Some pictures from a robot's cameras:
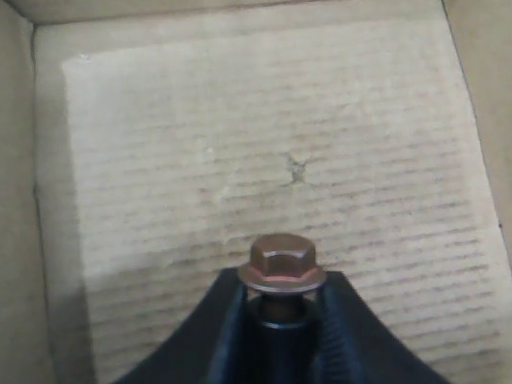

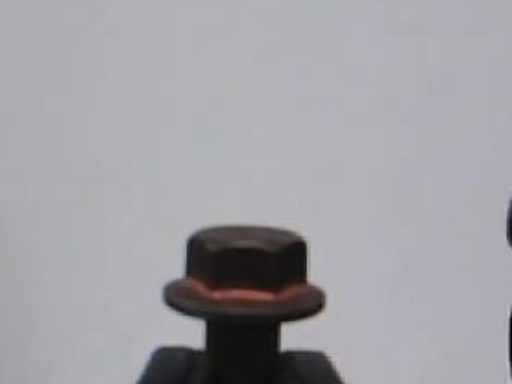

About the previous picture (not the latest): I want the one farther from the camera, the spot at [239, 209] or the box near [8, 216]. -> spot at [239, 209]
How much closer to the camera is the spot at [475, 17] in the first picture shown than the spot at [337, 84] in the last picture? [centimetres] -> 54.8
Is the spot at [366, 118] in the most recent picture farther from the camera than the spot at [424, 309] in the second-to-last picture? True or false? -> True.
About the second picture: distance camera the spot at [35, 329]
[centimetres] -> 86.5
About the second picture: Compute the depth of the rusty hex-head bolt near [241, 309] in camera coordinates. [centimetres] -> 11.1
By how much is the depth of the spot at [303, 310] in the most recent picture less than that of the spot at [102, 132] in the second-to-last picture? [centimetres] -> 3.4
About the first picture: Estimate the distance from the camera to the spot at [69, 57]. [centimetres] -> 14.9
